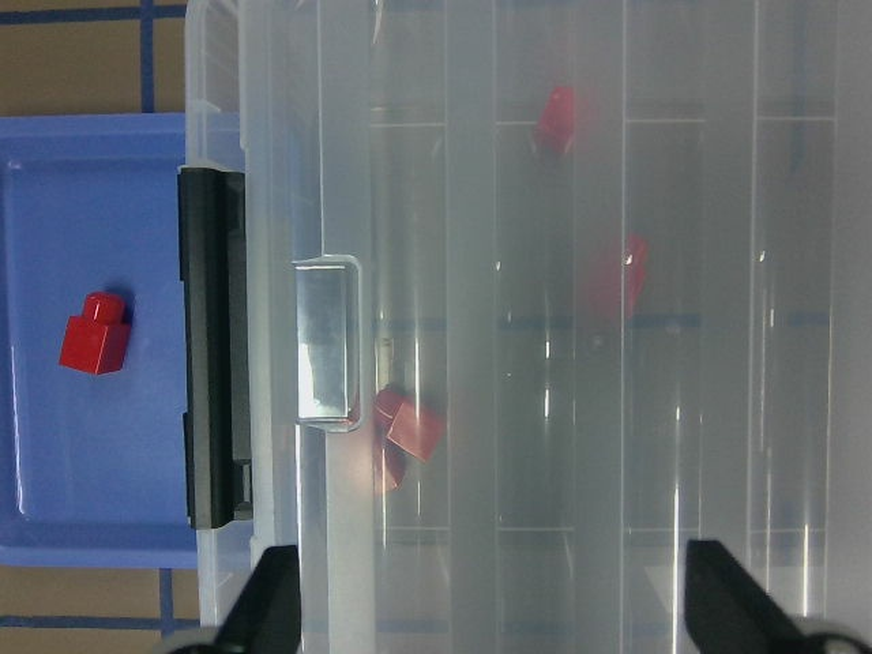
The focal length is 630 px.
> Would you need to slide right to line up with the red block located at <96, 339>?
nope
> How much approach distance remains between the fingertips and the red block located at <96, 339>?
Something like 0.293 m.
